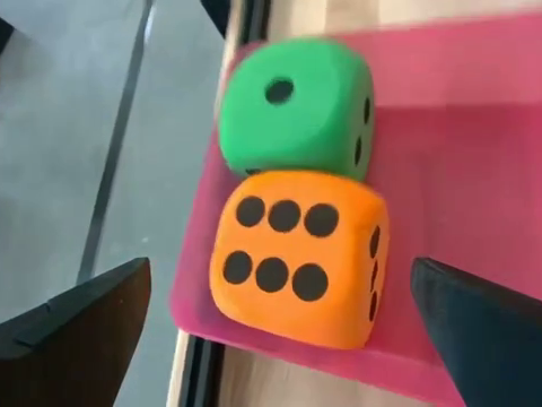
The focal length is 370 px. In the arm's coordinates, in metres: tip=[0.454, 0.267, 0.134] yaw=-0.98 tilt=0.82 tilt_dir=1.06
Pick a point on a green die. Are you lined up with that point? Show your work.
Green die: at (298, 107)
Going straight down, the gripper lands at: (333, 294)
Error right in the image ≈ -0.010 m
Error up in the image ≈ 0.098 m
Image right, in the arm's axes = (cos(yaw), sin(yaw)) = (cos(-0.98), sin(-0.98)) = (0.557, -0.830)
Image up, in the arm's axes = (-sin(yaw), cos(yaw)) = (0.830, 0.557)
Move = error right * image right + error up * image up = -0.010 * (0.557, -0.830) + 0.098 * (0.830, 0.557) = (0.076, 0.063) m
Goal = tip + move = (0.454, 0.267) + (0.076, 0.063) = (0.530, 0.330) m
Length of the move = sqrt(0.076^2 + 0.063^2) = 0.099 m
Lined up (within 0.02 m)? 0.099 >= 0.02, so no
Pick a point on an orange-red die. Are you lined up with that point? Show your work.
Orange-red die: at (298, 254)
Going straight down, the gripper lands at: (333, 294)
Error right in the image ≈ -0.015 m
Error up in the image ≈ 0.019 m
Image right, in the arm's axes = (cos(yaw), sin(yaw)) = (cos(-0.98), sin(-0.98)) = (0.557, -0.830)
Image up, in the arm's axes = (-sin(yaw), cos(yaw)) = (0.830, 0.557)
Move = error right * image right + error up * image up = -0.015 * (0.557, -0.830) + 0.019 * (0.830, 0.557) = (0.007, 0.023) m
Goal = tip + move = (0.454, 0.267) + (0.007, 0.023) = (0.461, 0.290) m
Length of the move = sqrt(0.007^2 + 0.023^2) = 0.024 m
Lined up (within 0.02 m)? 0.024 >= 0.02, so no
